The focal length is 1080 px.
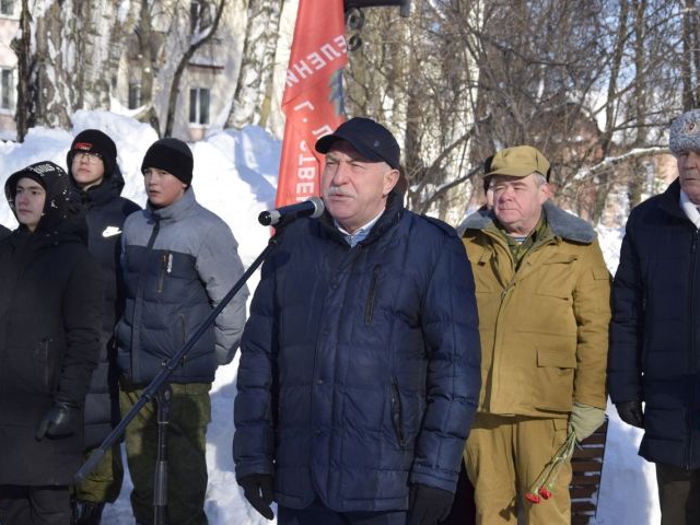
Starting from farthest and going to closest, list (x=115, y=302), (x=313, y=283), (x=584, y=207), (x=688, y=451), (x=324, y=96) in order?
(x=584, y=207), (x=324, y=96), (x=115, y=302), (x=688, y=451), (x=313, y=283)

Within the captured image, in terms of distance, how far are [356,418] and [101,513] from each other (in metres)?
3.10

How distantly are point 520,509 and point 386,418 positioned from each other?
1.62 meters

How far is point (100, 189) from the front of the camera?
6.15 metres

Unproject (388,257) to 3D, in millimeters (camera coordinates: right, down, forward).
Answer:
(132, -17, 3674)

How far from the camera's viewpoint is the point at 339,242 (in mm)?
3735

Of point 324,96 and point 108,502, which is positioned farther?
point 324,96

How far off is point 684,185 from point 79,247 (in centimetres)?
279

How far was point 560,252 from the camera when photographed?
4.85 meters

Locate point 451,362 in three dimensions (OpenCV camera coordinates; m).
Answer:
(0.34, 0.33, 3.60)

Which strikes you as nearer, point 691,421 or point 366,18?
point 691,421

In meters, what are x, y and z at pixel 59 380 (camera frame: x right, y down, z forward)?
(-1.33, 0.54, 4.94)

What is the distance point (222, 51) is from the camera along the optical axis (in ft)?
128

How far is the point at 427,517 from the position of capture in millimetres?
3528

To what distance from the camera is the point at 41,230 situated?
5103 mm

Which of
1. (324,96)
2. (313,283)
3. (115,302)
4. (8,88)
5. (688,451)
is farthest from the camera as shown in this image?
(8,88)

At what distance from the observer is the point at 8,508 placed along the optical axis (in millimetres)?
5113

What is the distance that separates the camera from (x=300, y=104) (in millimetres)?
9398

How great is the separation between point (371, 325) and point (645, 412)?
1667mm

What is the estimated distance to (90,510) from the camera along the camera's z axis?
5955 mm

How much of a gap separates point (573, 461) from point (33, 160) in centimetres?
826

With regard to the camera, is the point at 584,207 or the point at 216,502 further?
the point at 584,207

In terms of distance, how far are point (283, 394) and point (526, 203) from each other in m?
1.72
